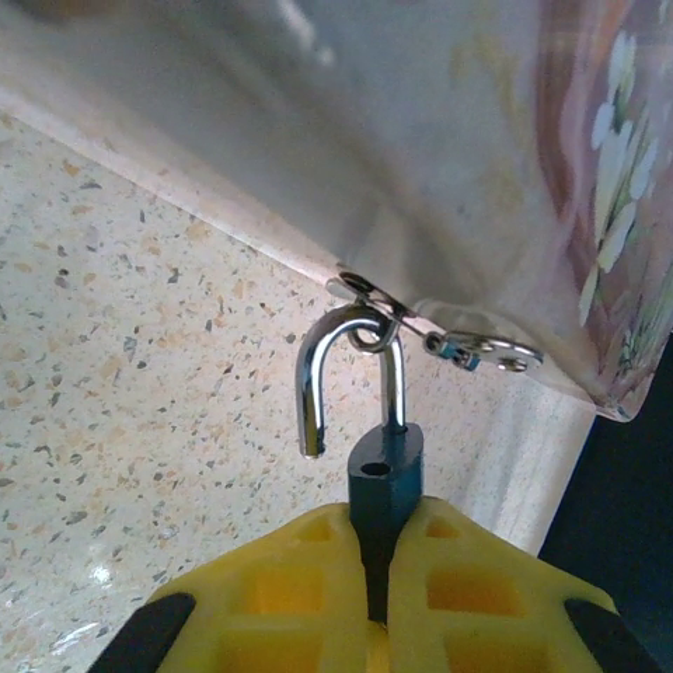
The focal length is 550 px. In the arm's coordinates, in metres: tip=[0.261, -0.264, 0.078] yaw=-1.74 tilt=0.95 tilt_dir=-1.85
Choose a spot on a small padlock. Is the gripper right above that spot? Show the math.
Small padlock: at (386, 471)
Where the gripper would land: (149, 394)
Error right in the image ≈ 0.000 m
Error up in the image ≈ 0.016 m, ignoring height (the point only appears below the landing spot because of the viewpoint)
Image right, in the arm's axes = (cos(yaw), sin(yaw)) = (cos(-1.74), sin(-1.74)) = (-0.168, -0.986)
Image up, in the arm's axes = (-sin(yaw), cos(yaw)) = (0.986, -0.168)
Move = error right * image right + error up * image up = 0.000 * (-0.168, -0.986) + 0.016 * (0.986, -0.168) = (0.016, -0.003) m
Goal = tip + move = (0.261, -0.264) + (0.016, -0.003) = (0.277, -0.267) m
Distance to move = sqrt(0.016^2 + (-0.003)^2) = 0.016 m
Lined up (within 0.02 m)? 0.016 < 0.02, so yes
